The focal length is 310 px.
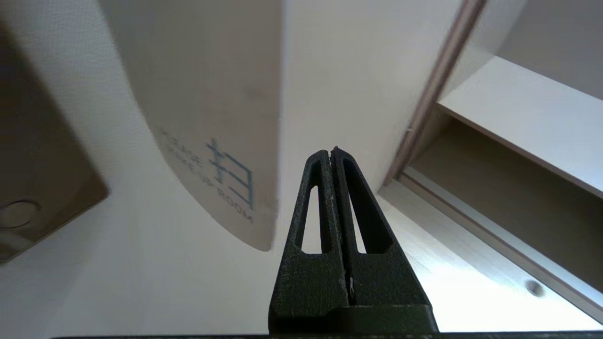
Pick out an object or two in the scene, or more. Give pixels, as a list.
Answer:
- flat white card sign [212, 118]

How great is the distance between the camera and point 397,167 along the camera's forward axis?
43.25 inches
